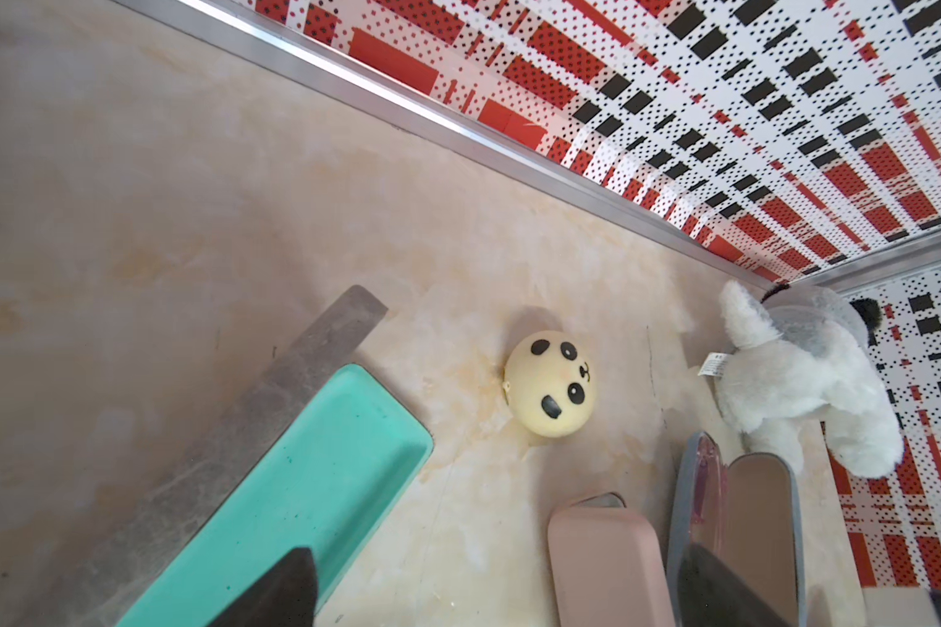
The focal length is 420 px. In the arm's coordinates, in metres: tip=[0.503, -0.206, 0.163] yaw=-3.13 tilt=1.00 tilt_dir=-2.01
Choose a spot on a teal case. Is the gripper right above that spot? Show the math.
Teal case: pixel (293, 498)
Where the gripper would land: (331, 541)
Offset right in the image ~ -0.020 m
Offset up in the image ~ 0.018 m
Image right, in the arm's axes = (cos(yaw), sin(yaw)) = (cos(-3.13), sin(-3.13)) = (-1.000, -0.012)
Image up, in the arm's axes = (-sin(yaw), cos(yaw)) = (0.012, -1.000)
Move = offset right * image right + offset up * image up = -0.020 * (-1.000, -0.012) + 0.018 * (0.012, -1.000) = (0.020, -0.018) m
Goal = tip + move = (0.503, -0.206) + (0.020, -0.018) = (0.523, -0.224) m
Distance to move = sqrt(0.020**2 + (-0.018)**2) = 0.027 m
Lined up (within 0.02 m)? 0.027 >= 0.02, so no
